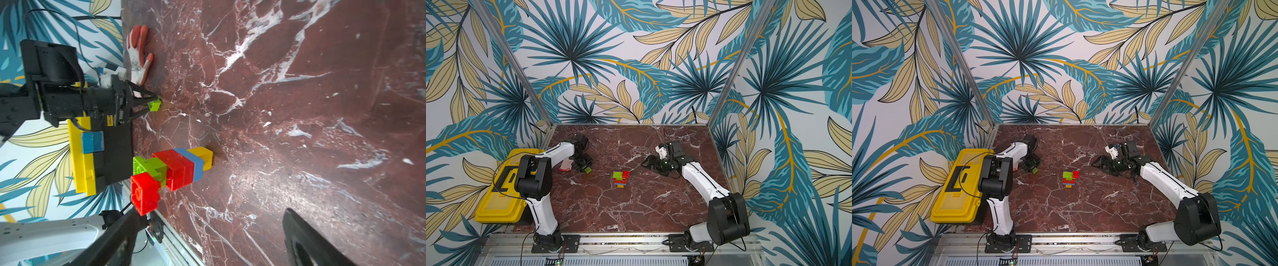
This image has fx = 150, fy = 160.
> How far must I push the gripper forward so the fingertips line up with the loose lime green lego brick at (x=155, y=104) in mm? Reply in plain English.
330 mm from the fingertips.
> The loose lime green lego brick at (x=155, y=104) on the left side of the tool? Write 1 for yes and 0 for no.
1
